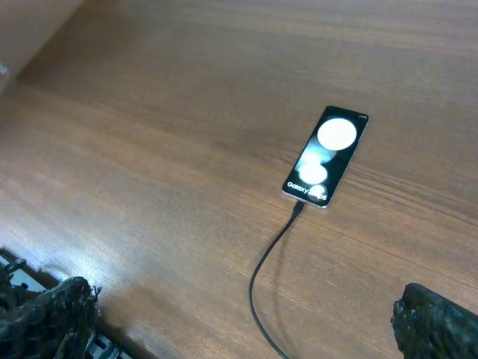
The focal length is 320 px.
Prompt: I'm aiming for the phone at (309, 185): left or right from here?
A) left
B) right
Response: B

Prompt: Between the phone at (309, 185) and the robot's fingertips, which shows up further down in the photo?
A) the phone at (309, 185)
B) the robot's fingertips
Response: B

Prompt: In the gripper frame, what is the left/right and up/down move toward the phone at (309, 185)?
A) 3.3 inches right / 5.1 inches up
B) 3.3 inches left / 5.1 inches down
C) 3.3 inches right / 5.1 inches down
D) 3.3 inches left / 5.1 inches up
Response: C

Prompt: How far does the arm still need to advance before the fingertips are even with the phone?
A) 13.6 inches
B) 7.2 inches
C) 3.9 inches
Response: A

